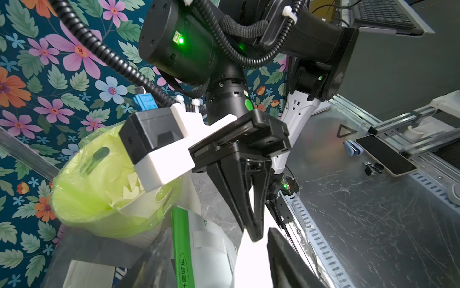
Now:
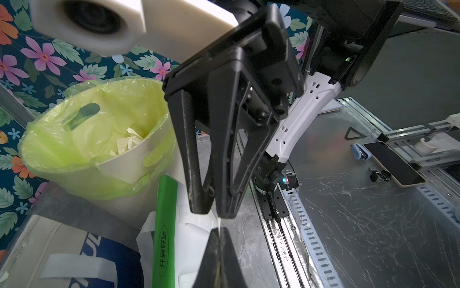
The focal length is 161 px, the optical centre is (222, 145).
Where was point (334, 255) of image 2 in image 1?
[339, 252]
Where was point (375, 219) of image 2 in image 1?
[373, 211]
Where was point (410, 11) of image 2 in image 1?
[372, 23]
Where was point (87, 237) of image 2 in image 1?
[115, 272]
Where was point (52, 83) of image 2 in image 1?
[63, 131]
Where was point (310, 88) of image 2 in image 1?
[292, 106]
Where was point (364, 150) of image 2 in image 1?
[356, 145]
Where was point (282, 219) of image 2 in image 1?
[288, 224]
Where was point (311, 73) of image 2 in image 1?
[291, 92]
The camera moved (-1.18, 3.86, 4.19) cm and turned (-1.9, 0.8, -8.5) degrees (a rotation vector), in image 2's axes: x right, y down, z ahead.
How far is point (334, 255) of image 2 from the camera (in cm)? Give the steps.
Same point in image 1: (339, 252)
Lens distortion: small, but non-square pixels can throw off triangulation
Depth by eye ≈ 38.5 cm
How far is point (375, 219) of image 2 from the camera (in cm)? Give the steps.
Same point in image 1: (373, 211)
Lens distortion: small, but non-square pixels can throw off triangulation
Depth by eye ≈ 43.1 cm
